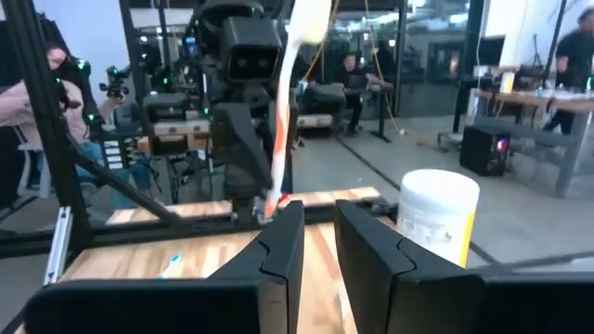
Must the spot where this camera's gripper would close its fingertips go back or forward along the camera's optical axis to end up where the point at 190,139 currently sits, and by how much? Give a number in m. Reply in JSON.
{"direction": "forward", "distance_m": 0.160}

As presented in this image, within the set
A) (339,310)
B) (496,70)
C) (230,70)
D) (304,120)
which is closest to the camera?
(230,70)

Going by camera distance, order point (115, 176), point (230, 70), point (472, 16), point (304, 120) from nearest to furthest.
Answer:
point (230, 70) < point (304, 120) < point (115, 176) < point (472, 16)

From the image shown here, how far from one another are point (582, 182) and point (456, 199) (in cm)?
339.9

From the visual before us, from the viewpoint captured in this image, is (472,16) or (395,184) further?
(472,16)

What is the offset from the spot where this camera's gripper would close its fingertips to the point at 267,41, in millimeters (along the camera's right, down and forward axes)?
(-33, -119, 137)

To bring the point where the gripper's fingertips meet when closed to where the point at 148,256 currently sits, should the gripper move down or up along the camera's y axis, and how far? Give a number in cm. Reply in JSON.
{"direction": "down", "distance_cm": 18.0}

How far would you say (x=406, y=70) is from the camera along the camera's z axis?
5018 millimetres

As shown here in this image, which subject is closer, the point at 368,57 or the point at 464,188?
the point at 464,188

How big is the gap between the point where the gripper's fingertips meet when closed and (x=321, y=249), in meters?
0.573

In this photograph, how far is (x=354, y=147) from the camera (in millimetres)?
4154

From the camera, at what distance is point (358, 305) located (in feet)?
0.270

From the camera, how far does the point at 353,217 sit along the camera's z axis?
0.088 m

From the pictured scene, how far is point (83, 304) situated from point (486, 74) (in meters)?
4.197

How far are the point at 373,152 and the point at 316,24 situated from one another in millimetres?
3930

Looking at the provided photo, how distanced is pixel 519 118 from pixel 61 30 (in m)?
5.139

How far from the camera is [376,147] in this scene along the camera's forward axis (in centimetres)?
412.4

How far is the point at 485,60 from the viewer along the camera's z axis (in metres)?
3.443

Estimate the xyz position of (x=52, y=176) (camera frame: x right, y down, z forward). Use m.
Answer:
(-0.494, 0.027, 0.606)

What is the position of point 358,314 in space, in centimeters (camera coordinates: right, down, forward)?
(1.8, 4.2, 8.3)

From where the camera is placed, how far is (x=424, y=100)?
519.2cm

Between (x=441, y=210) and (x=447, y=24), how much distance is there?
18.006 ft

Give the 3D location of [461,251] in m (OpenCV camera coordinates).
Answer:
(0.239, 0.127, 0.429)

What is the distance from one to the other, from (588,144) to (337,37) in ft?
11.066

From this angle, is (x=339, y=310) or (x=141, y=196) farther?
(x=141, y=196)

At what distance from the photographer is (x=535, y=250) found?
1.945 metres

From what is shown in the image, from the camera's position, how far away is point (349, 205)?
0.328 ft
